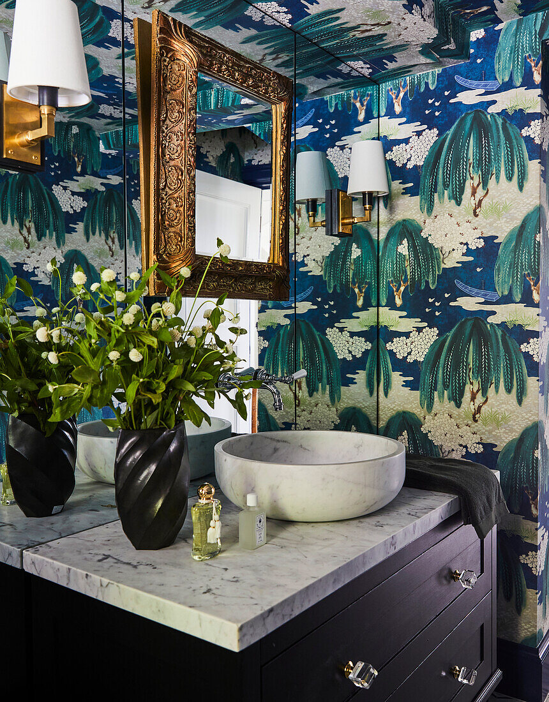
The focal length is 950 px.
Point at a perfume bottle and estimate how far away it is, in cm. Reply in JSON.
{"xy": [205, 524], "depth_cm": 168.7}
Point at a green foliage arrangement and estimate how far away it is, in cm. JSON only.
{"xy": [148, 353], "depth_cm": 170.3}
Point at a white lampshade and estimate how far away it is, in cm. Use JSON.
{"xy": [368, 169], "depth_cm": 268.1}
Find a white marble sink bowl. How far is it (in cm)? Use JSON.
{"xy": [311, 473], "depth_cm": 179.3}
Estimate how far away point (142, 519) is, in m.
1.695
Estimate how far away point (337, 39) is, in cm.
250.0
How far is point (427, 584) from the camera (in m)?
1.966
